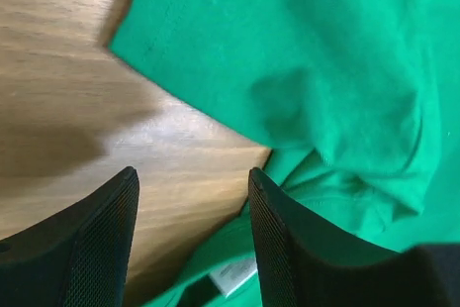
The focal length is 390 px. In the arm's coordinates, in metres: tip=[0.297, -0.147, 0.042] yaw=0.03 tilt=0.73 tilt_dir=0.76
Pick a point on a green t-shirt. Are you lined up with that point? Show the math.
Green t-shirt: pixel (339, 21)
Going straight down, the gripper lands at: (157, 148)
Gap right in the picture ≈ 0.087 m
Gap up in the picture ≈ 0.049 m
Picture right, in the arm's axes = (cos(yaw), sin(yaw)) = (cos(0.03), sin(0.03)) = (1.000, 0.030)
Picture up, in the arm's axes = (-sin(yaw), cos(yaw)) = (-0.030, 1.000)
Move = gap right * picture right + gap up * picture up = 0.087 * (1.000, 0.030) + 0.049 * (-0.030, 1.000) = (0.086, 0.052) m
Goal = tip + move = (0.297, -0.147) + (0.086, 0.052) = (0.383, -0.095) m
Length of the move = sqrt(0.086^2 + 0.052^2) = 0.100 m
Lined up (within 0.02 m)? 0.100 >= 0.02, so no
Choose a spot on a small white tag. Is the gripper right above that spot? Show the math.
Small white tag: pixel (230, 276)
Going straight down, the gripper lands at: (157, 148)
Gap right in the picture ≈ 0.024 m
Gap up in the picture ≈ -0.069 m
Picture right, in the arm's axes = (cos(yaw), sin(yaw)) = (cos(0.03), sin(0.03)) = (1.000, 0.030)
Picture up, in the arm's axes = (-sin(yaw), cos(yaw)) = (-0.030, 1.000)
Move = gap right * picture right + gap up * picture up = 0.024 * (1.000, 0.030) + (-0.069) * (-0.030, 1.000) = (0.026, -0.068) m
Goal = tip + move = (0.297, -0.147) + (0.026, -0.068) = (0.323, -0.215) m
Length of the move = sqrt(0.026^2 + (-0.068)^2) = 0.073 m
Lined up (within 0.02 m)? 0.073 >= 0.02, so no
